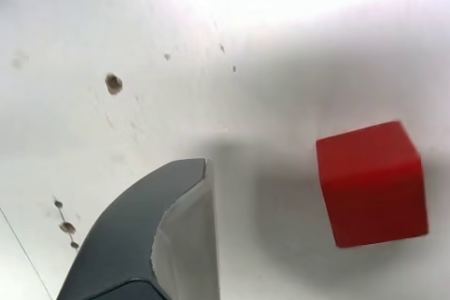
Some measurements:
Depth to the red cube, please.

About 15.2 centimetres

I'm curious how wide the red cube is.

About 4.0 centimetres

